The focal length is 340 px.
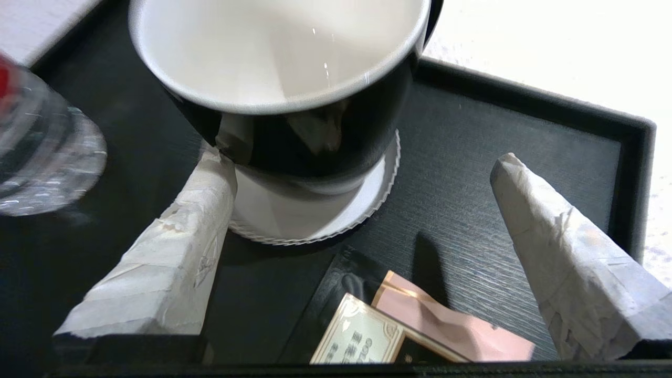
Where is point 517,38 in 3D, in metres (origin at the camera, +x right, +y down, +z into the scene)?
(0.107, -0.090, 0.199)

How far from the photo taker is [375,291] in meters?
0.149

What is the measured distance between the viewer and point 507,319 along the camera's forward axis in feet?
0.486

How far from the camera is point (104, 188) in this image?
18.3cm

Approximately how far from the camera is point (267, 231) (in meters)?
0.163

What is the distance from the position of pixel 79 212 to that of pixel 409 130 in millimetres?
182

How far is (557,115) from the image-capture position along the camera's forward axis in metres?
0.178

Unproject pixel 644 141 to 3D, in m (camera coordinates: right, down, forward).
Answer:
(0.149, -0.024, 0.163)

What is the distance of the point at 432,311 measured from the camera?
0.144 meters

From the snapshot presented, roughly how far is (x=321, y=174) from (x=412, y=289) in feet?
0.232

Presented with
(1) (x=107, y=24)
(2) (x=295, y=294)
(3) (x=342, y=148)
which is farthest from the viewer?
(1) (x=107, y=24)

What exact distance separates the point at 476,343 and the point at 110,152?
21.1 centimetres

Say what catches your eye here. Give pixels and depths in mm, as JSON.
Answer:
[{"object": "pink-and-black tea sachet", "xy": [446, 328], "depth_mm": 141}, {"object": "tray", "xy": [525, 136], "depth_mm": 179}]

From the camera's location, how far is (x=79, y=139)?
0.565ft

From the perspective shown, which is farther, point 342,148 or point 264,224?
point 264,224

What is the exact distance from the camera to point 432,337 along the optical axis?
13.8 centimetres

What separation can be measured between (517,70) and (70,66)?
277mm

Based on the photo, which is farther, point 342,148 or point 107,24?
point 107,24
